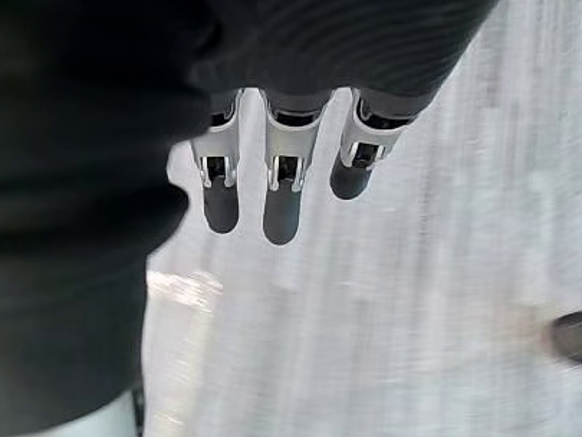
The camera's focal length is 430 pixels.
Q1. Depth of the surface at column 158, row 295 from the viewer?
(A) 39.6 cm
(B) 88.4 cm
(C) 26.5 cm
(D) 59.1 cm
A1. D

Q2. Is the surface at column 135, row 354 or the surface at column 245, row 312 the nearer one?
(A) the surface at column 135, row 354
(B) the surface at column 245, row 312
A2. A

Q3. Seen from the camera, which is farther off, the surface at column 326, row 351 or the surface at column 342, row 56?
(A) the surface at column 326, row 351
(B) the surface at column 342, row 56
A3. A

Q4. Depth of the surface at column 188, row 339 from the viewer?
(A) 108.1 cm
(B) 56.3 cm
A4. B

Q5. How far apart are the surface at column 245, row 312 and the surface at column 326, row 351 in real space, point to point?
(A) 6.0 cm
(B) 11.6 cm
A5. B

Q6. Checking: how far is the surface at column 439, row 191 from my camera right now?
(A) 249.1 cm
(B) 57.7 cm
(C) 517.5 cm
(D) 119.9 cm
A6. B

